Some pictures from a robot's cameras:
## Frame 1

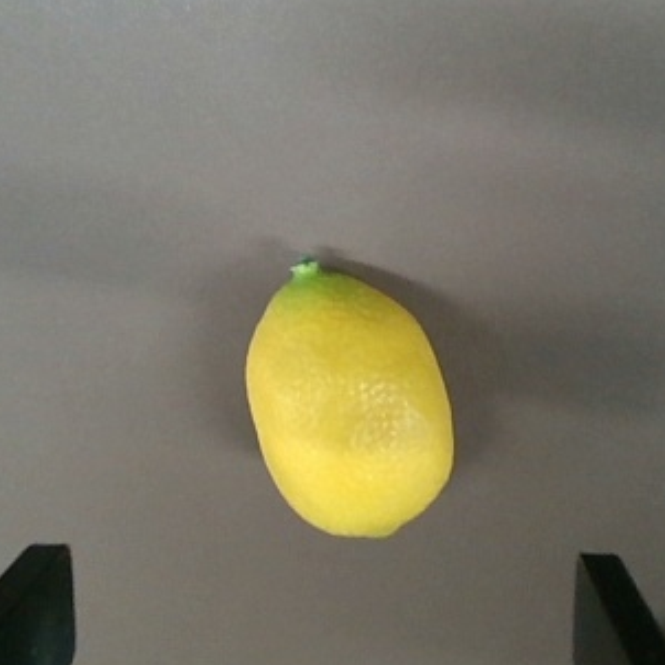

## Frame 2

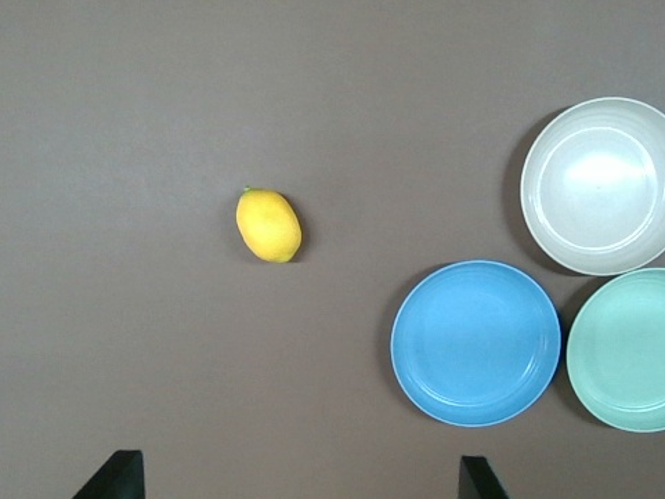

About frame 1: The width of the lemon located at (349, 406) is 6.1 cm.
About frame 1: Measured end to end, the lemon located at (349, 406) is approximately 9.1 cm.
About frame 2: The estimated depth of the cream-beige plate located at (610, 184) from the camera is 61.4 cm.
